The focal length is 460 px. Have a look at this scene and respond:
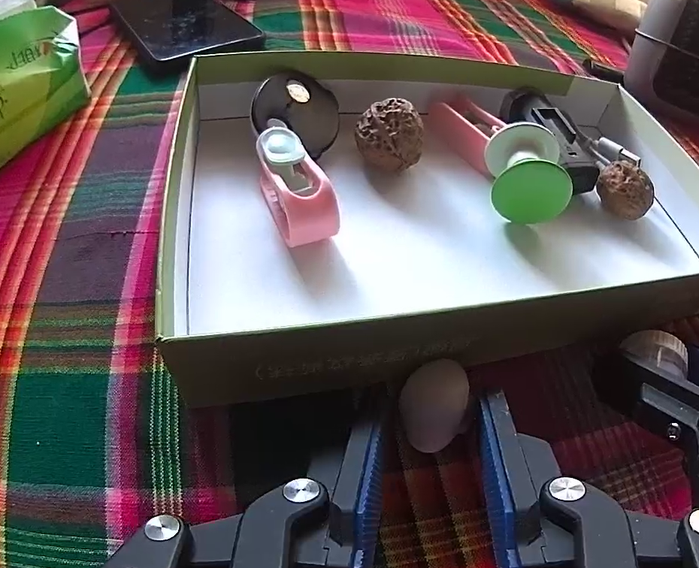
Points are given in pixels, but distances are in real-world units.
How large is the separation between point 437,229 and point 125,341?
121 mm

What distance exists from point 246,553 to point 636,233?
0.214 meters

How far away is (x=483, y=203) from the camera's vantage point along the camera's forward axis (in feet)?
0.623

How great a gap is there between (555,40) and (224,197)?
1.192 ft

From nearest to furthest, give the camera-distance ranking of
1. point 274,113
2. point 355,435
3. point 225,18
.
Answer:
1. point 355,435
2. point 274,113
3. point 225,18

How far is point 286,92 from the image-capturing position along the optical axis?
0.597 feet

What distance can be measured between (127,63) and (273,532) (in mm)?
280

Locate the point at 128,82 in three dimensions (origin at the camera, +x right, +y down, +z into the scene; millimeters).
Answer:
(-132, -113, 228)

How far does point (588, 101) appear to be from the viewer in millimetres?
235

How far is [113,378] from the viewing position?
12.9 cm

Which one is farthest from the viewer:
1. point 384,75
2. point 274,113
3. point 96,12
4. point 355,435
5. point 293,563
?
point 96,12

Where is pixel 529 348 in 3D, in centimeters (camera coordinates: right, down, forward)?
(5.8, 2.1, 14.2)

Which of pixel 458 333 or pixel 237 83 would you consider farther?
pixel 237 83

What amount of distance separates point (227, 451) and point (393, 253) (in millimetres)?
90

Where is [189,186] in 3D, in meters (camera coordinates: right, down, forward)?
(-0.063, -0.037, 0.169)

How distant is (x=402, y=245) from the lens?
0.170 meters

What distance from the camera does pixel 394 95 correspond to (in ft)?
0.704

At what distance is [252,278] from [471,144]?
117 millimetres

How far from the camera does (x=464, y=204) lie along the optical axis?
0.618 ft

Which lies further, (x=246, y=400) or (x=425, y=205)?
(x=425, y=205)

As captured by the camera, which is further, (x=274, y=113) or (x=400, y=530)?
(x=274, y=113)

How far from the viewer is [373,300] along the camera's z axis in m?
0.153

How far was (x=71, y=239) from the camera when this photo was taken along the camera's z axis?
0.519ft
